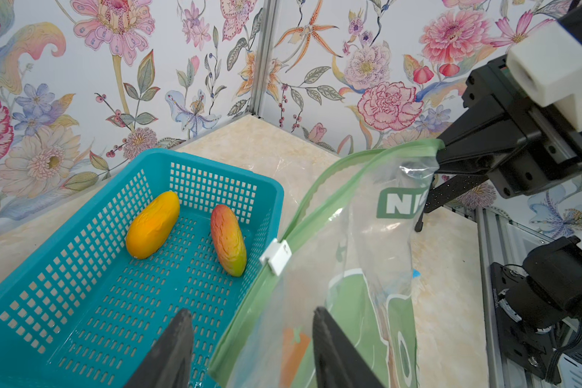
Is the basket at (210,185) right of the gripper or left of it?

left

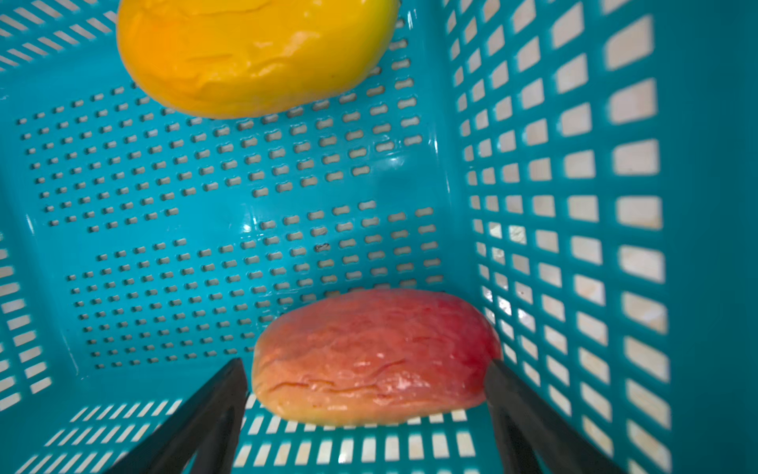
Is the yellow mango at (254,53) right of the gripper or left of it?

left

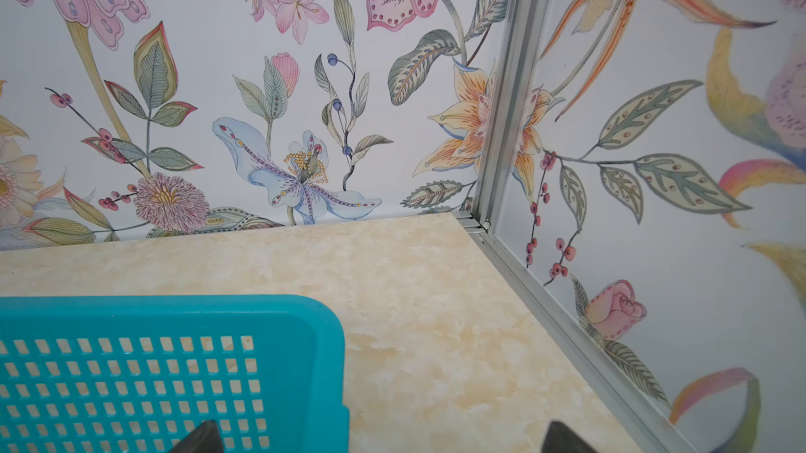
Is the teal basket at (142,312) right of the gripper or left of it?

left

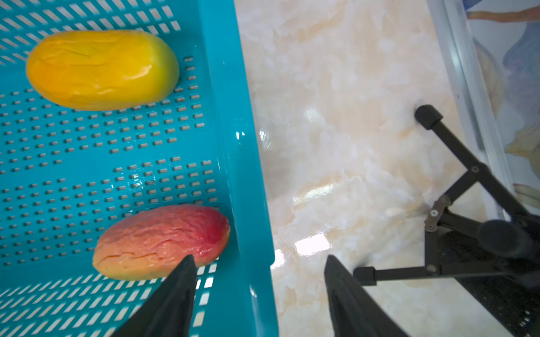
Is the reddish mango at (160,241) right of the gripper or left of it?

left

